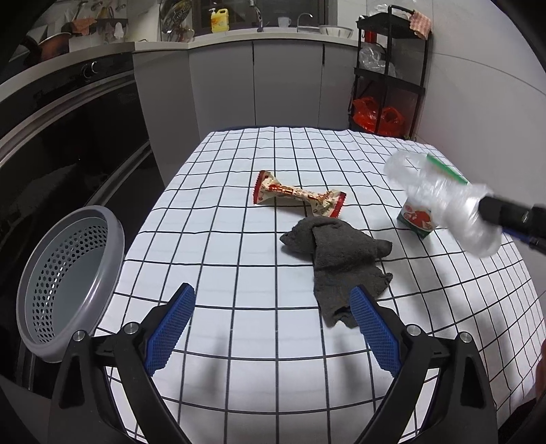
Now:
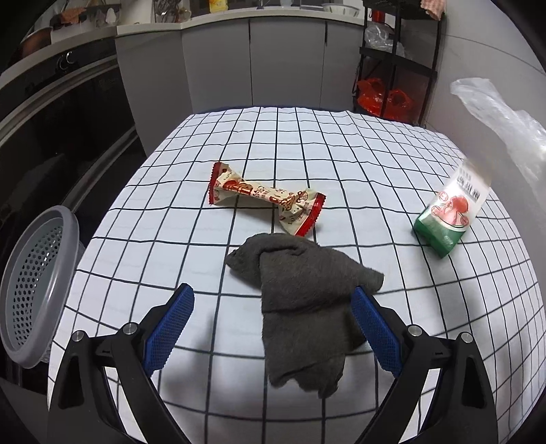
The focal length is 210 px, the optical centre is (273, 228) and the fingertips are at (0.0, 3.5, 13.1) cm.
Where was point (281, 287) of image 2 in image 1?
[329, 248]
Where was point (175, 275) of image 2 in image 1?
[236, 256]
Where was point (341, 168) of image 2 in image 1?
[350, 177]
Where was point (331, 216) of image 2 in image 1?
[348, 211]
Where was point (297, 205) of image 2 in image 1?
[326, 200]
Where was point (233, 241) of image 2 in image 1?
[279, 229]
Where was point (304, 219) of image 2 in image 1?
[331, 211]
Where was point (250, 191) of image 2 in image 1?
[292, 191]
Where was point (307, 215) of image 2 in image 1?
[334, 208]
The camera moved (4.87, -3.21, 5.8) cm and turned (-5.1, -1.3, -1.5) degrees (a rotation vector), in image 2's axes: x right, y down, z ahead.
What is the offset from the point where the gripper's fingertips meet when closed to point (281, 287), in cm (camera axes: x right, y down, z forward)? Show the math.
Same point in image 1: (329, 248)
Lens distortion: small
With the camera's turn undone = (329, 248) rotated by (5.1, 1.3, 1.5) degrees = (334, 231)
Disparity in y = 231 − 287 = -56 px
Pixels from centre = 231 − 228 = 3 px
Depth = (focal length × move down − pixels from centre × move ahead) / disparity = (210 × (-3.21) − 3 × 5.8) / (-56) = (-674.1 − 17.4) / (-56) = -691.5 / (-56) = 12.3 cm
Right of the camera = (x − centre x) × depth / focal length = (281 − 273) × 12.3 / 210 = 0.5 cm
Down from the camera = (y − centre y) × depth / focal length = (287 − 228) × 12.3 / 210 = 3.5 cm
Offset = (right, down, depth) − fingertips = (0.5, 3.5, 12.3) − (0.0, 3.5, 13.1) = (0.5, 0.0, -0.8) cm
Is that point where the fingertips would close? yes
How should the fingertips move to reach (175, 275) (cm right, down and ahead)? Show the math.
Same point in image 1: (236, 256)
Lens distortion: too large to triangulate
Depth ≈ 16.3 cm
Right of the camera ≈ -8.4 cm
Down from the camera ≈ 4.0 cm
Offset = (right, down, depth) − fingertips = (-8.4, 4.0, 16.3) − (0.0, 3.5, 13.1) = (-8.4, 0.5, 3.2) cm
Is that point where the fingertips would close? no
